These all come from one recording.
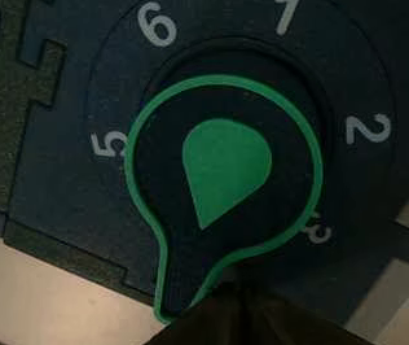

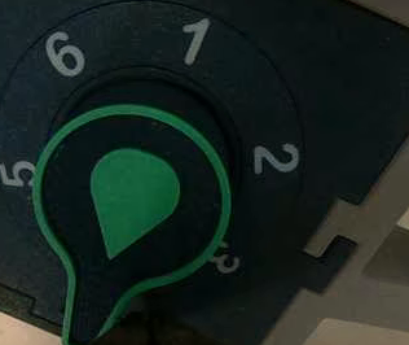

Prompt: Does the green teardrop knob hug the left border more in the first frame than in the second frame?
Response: no

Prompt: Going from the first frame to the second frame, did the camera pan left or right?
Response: right

